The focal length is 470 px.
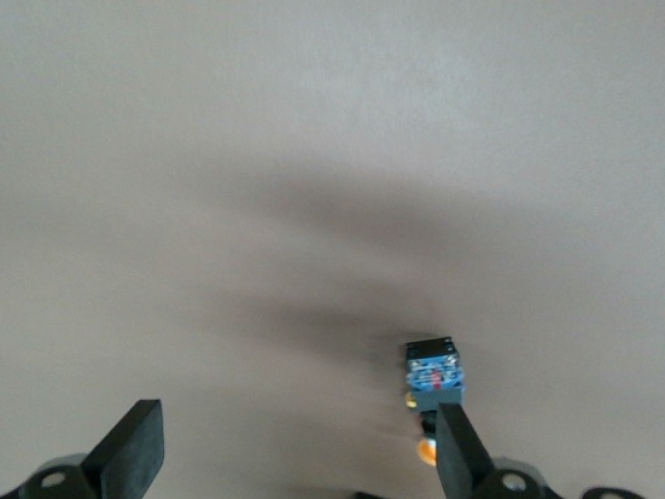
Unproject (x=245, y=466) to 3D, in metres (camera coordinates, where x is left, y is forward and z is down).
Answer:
(0.069, 0.370, 0.172)

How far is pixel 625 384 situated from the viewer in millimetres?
320

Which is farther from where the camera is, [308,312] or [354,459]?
[354,459]

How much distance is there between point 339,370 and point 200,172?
17.1cm

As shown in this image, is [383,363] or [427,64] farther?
[383,363]

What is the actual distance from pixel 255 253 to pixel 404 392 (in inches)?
5.80

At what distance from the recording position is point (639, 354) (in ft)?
1.030

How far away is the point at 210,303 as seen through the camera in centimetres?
34.0

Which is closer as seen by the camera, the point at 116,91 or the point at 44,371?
the point at 116,91

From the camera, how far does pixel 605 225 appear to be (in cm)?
29.6

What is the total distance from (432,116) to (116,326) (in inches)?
10.77

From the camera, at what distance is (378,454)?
354 mm

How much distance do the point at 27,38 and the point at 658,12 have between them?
1.296 feet

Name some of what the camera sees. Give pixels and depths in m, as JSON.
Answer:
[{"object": "button", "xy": [435, 376], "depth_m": 0.307}]

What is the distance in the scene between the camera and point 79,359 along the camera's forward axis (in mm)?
363

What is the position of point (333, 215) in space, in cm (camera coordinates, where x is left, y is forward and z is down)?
(-0.1, 31.4, -2.3)

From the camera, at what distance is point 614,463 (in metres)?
0.335

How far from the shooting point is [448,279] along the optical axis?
316mm
